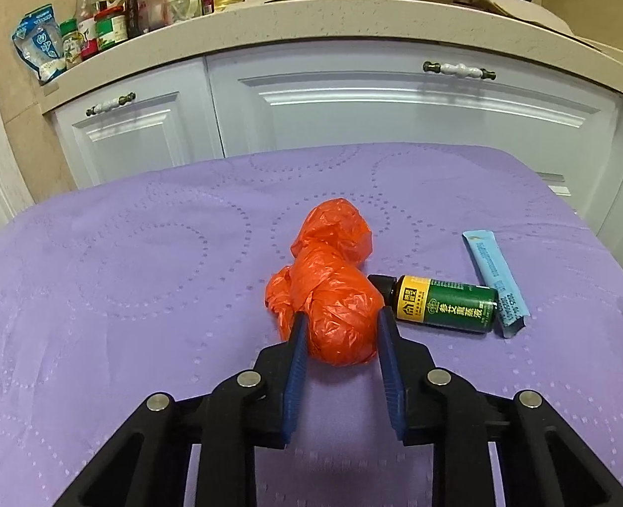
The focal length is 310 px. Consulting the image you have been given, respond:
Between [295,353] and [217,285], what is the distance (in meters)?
0.107

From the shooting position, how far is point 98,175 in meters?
0.524

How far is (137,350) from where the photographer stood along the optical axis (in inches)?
6.01

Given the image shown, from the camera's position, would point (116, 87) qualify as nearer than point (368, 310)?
No

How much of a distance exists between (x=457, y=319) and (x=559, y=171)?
0.570 meters

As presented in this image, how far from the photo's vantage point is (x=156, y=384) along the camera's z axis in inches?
5.39

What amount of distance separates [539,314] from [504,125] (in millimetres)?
420

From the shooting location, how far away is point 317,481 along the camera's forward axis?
0.101 m

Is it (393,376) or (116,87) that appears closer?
(393,376)

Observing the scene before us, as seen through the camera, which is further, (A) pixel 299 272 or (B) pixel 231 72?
(B) pixel 231 72

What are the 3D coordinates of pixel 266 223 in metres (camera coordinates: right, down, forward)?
(-0.034, -0.022, 0.226)

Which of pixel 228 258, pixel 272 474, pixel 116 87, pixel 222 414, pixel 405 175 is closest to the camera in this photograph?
pixel 222 414

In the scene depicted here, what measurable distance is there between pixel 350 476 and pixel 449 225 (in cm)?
17.6

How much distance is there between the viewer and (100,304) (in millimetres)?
180

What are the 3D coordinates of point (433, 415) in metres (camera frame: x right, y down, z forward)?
(0.030, 0.041, 0.065)

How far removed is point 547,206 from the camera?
0.215 meters

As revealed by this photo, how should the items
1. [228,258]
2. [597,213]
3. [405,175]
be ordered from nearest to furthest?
1. [228,258]
2. [405,175]
3. [597,213]

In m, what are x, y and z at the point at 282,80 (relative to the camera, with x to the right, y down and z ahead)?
(-0.050, -0.261, 0.410)

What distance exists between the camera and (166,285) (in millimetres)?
189

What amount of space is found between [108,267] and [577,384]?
323mm

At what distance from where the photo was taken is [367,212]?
0.223m

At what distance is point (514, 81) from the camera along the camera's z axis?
35.1 cm

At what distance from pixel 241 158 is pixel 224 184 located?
0.052 meters
